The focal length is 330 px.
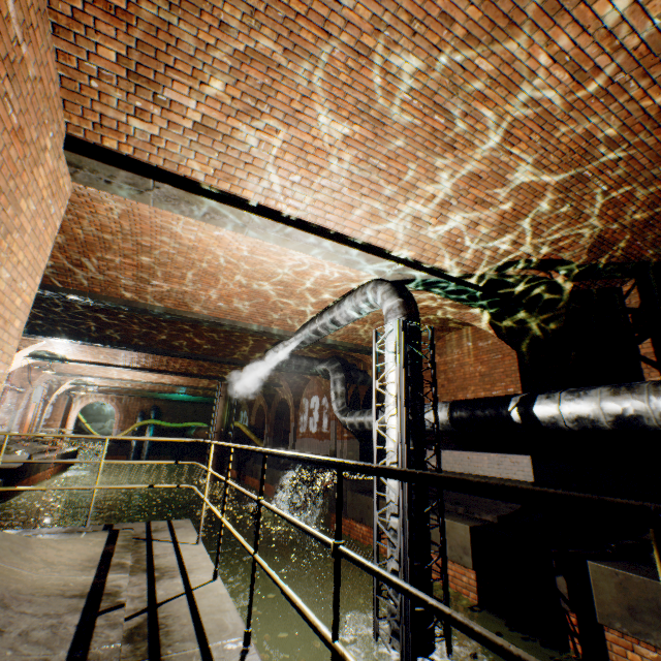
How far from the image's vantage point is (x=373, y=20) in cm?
277

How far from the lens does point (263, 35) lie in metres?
2.91

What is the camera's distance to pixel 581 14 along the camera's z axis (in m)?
2.62

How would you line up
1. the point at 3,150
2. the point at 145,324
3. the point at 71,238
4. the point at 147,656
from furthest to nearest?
1. the point at 145,324
2. the point at 71,238
3. the point at 3,150
4. the point at 147,656

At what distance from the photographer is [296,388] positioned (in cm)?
1947

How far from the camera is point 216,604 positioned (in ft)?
9.50

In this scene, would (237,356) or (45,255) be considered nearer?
(45,255)

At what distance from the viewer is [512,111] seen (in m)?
3.47

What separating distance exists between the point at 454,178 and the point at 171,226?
441 centimetres

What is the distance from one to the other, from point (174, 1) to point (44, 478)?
22.3m

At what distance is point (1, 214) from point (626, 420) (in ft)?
22.5

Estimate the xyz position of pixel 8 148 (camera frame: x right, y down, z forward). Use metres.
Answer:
(-2.52, -1.43, 2.58)

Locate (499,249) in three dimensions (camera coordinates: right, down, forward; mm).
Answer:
(2896, -1390, 5668)

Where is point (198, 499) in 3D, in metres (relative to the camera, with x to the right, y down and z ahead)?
(-12.00, 15.38, 30.11)

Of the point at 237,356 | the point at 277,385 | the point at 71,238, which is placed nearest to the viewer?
the point at 71,238

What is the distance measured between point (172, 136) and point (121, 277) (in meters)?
4.72

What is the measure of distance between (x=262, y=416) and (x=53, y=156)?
26346 millimetres

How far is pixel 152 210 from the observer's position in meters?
4.93

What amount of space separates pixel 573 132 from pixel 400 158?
6.19 ft

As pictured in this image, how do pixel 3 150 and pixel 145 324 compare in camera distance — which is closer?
pixel 3 150

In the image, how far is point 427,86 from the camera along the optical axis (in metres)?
3.27

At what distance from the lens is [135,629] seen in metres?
2.48

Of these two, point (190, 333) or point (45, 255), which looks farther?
point (190, 333)
